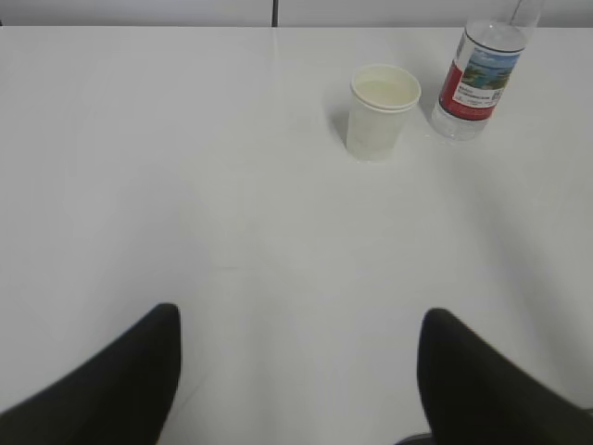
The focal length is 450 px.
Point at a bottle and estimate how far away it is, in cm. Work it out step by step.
Position in the image: (479, 82)
Opposite edges: (456, 50), (510, 76)
Span in the image = √((510 - 456)² + (76 - 50)²) = 60 px
True span ≈ 6.0 cm
Distance = focal length × true span / span in the image = 450 × 6.0 / 60 = 45.0 cm
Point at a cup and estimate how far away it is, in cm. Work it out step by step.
Position in the image: (381, 110)
Opposite edges: (379, 161), (388, 65)
Span in the image = √((388 - 379)² + (161 - 65)²) = 96 px
True span ≈ 10.1 cm
Distance = focal length × true span / span in the image = 450 × 10.1 / 96 = 47.3 cm
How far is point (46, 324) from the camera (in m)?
0.356
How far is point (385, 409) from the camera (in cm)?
33.1
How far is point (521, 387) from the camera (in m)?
0.083
